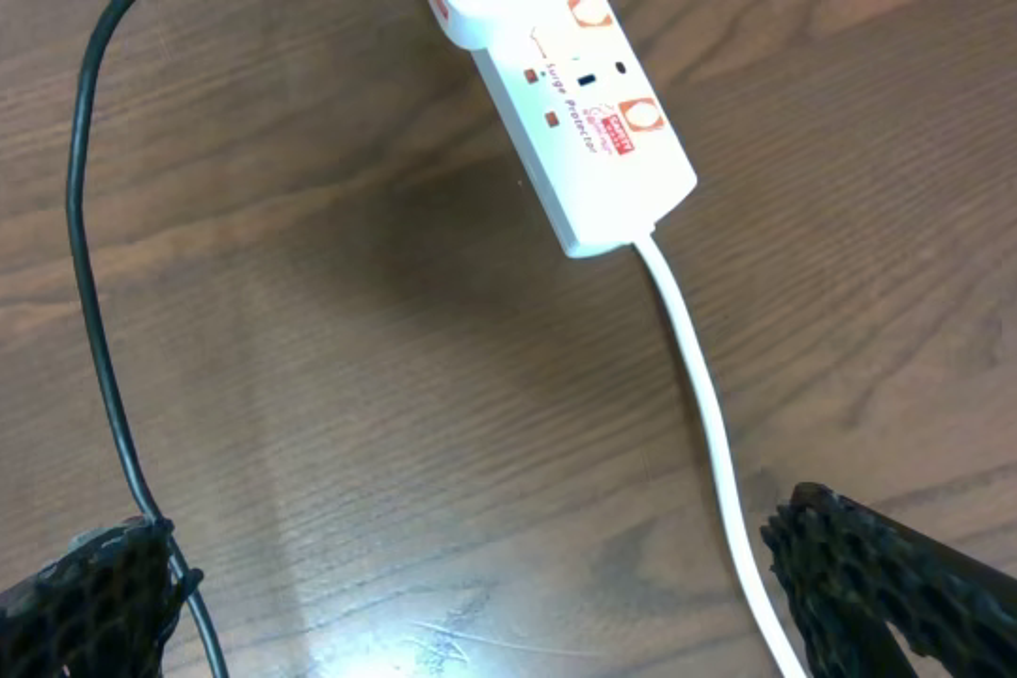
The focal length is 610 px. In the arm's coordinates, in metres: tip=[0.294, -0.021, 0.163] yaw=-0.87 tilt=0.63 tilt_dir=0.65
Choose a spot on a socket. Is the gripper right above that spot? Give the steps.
Socket: pixel (582, 113)
Where the gripper would land: (440, 498)
Gap right in the image ≈ 0.059 m
Gap up in the image ≈ 0.163 m
Image right, in the arm's axes = (cos(yaw), sin(yaw)) = (cos(-0.87), sin(-0.87)) = (0.645, -0.764)
Image up, in the arm's axes = (-sin(yaw), cos(yaw)) = (0.764, 0.645)
Move = gap right * image right + gap up * image up = 0.059 * (0.645, -0.764) + 0.163 * (0.764, 0.645) = (0.163, 0.060) m
Goal = tip + move = (0.294, -0.021) + (0.163, 0.060) = (0.457, 0.039) m
Length of the move = sqrt(0.163^2 + 0.060^2) = 0.174 m
Lined up (within 0.02 m)? 0.174 >= 0.02, so no
